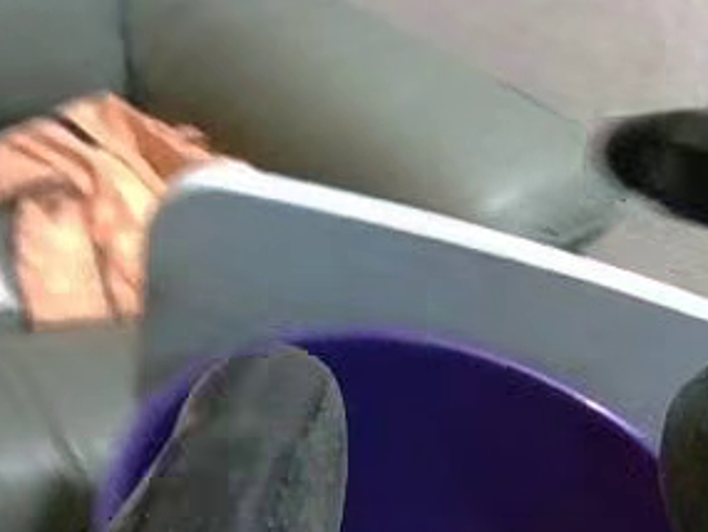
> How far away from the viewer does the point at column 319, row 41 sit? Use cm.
About 94.4 centimeters from the camera.
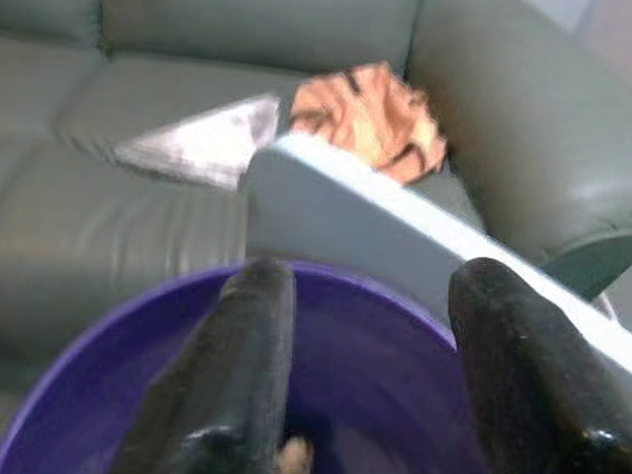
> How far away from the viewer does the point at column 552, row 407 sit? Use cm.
About 5.8 centimeters from the camera.
